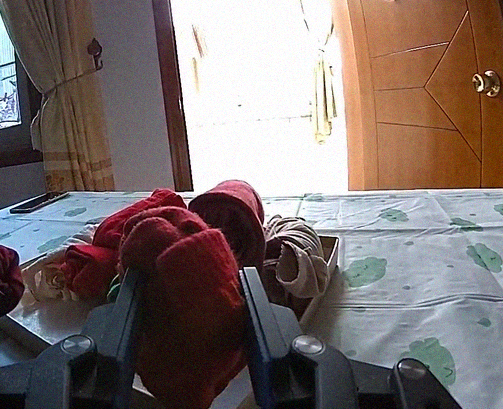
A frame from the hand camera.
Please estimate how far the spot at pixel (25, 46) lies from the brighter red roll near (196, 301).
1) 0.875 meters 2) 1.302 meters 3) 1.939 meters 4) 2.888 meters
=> 2) 1.302 meters
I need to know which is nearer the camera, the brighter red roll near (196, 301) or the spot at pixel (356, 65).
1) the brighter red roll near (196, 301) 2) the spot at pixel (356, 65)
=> 1) the brighter red roll near (196, 301)
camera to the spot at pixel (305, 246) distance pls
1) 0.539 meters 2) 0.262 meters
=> 2) 0.262 meters
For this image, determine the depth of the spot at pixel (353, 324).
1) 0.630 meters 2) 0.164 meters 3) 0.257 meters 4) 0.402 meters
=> 3) 0.257 meters
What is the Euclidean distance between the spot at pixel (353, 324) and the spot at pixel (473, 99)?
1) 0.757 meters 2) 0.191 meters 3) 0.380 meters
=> 1) 0.757 meters
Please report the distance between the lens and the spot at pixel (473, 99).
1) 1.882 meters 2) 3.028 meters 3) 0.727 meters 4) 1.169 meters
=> 3) 0.727 meters
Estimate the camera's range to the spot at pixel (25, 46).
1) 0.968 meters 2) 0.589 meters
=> 1) 0.968 meters
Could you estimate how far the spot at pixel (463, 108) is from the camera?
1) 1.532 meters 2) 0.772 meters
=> 2) 0.772 meters
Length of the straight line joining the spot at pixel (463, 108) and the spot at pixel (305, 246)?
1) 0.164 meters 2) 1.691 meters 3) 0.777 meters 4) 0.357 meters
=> 3) 0.777 meters
